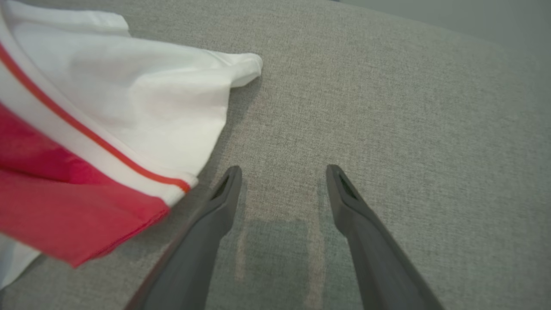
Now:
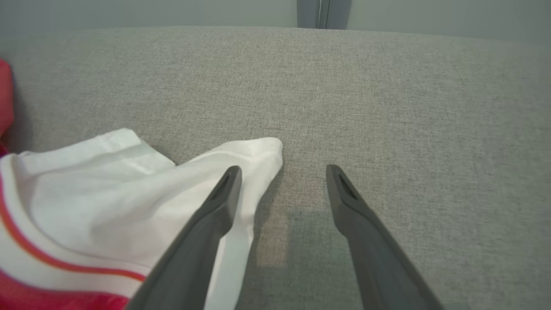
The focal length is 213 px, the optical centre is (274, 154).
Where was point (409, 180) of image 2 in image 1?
[369, 108]
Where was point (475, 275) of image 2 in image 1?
[417, 186]
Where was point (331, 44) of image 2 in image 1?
[316, 1]
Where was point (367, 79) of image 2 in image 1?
[344, 31]
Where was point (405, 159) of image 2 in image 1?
[368, 92]
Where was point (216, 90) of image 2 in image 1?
[205, 16]
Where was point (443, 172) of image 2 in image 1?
[397, 106]
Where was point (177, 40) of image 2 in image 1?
out of view
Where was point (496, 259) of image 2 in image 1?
[435, 177]
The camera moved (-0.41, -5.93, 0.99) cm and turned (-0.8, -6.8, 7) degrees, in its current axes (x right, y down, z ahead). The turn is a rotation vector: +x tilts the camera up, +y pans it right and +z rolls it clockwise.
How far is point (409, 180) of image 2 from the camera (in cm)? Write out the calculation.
Match in image 1: (369, 108)
Lens distortion: small
Corrected for the turn = (369, 108) rotated by (0.8, 6.8, -7) degrees = (394, 88)
Disparity in y = 88 - 180 = -92 px
Pixels from centre = 88 - 154 = -66 px
Depth = (focal length * move down - pixels from centre * move ahead) / disparity = (213 * (-5.93) - (-66) * 0.99) / (-92) = (-1263.09 - (-65.34)) / (-92) = -1197.75 / (-92) = 13.0 cm
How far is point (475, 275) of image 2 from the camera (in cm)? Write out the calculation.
Match in image 1: (417, 186)
Lens distortion: too large to triangulate
Estimated depth ≈ 10.9 cm
